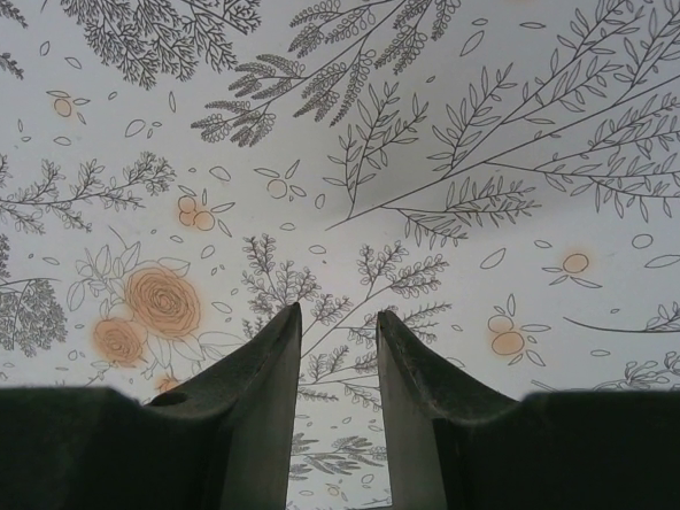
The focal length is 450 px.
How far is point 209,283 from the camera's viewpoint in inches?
8.05

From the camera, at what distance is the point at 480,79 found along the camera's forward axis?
0.484 feet

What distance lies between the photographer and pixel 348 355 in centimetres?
20.5

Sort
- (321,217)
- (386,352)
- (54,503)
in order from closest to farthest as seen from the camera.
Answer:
(54,503)
(386,352)
(321,217)

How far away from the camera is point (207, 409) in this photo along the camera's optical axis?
2.58 inches

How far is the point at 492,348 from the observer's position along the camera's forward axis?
188 millimetres

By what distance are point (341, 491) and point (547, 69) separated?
0.223 meters

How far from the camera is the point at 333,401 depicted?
0.717 feet

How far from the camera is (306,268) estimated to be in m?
0.191

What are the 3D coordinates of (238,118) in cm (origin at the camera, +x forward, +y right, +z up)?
(17.0, -3.8, 5.1)

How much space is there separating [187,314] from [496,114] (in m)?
0.159

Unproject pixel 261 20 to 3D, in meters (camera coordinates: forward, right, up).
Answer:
(0.154, -0.027, 0.080)

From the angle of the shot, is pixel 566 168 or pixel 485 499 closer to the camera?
pixel 485 499

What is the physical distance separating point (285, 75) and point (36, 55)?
0.102 metres

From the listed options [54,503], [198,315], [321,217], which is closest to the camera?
[54,503]

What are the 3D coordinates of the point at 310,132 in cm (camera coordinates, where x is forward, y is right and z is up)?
(16.7, -1.1, 4.5)

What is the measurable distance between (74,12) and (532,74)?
0.164 m

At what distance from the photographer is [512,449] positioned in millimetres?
39

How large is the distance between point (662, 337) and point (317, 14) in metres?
0.173

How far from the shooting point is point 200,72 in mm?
166

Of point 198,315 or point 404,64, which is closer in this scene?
point 404,64

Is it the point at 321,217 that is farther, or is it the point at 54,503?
the point at 321,217

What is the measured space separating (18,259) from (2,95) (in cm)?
7.9
